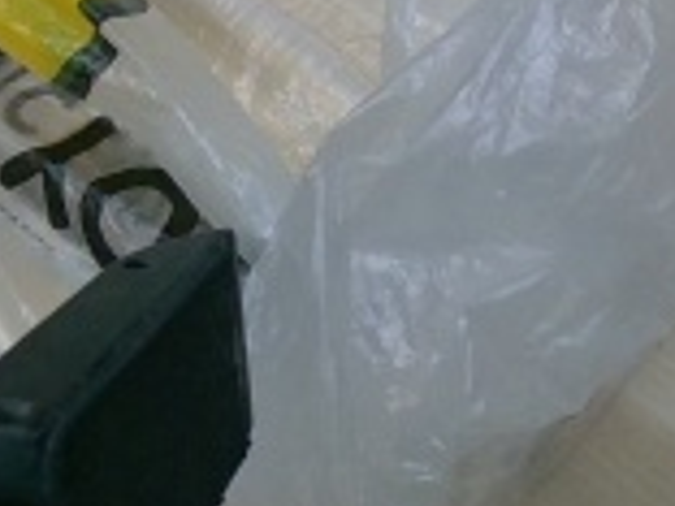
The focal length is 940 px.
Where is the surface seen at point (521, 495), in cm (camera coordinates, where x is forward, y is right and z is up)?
(17.2, 3.4, -4.5)

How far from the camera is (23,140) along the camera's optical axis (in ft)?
0.747

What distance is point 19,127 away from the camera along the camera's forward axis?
0.229 metres

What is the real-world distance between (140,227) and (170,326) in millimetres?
127

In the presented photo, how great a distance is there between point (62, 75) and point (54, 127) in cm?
5.1

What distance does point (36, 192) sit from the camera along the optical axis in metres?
0.221

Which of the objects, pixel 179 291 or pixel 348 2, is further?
pixel 348 2

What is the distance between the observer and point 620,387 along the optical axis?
17.4 cm

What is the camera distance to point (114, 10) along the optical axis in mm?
176

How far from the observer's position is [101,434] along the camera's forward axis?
2.86 inches

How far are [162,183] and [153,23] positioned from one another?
0.124 ft

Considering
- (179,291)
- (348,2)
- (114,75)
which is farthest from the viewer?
(348,2)

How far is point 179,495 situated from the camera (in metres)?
0.086

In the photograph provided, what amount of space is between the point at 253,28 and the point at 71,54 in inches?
2.29

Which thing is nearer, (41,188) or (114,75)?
(114,75)

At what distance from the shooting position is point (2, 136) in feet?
0.755

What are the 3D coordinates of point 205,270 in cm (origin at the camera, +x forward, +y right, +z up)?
(9.1, -1.2, -0.2)

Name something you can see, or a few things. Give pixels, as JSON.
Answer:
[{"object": "bag", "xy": [551, 140]}]
